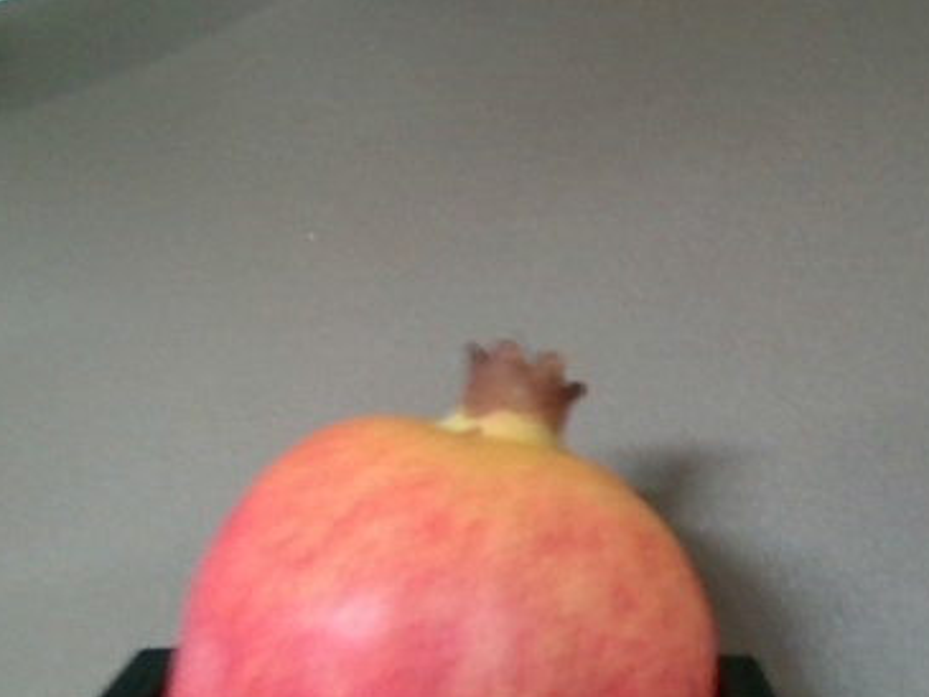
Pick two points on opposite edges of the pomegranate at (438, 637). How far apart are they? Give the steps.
True size ≈ 7.0 cm
Endpoints: (179, 637), (713, 637)
Size in the image = 713 − 179 = 534 px
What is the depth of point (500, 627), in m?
0.113
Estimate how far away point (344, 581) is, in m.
0.116
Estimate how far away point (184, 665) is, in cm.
12.4
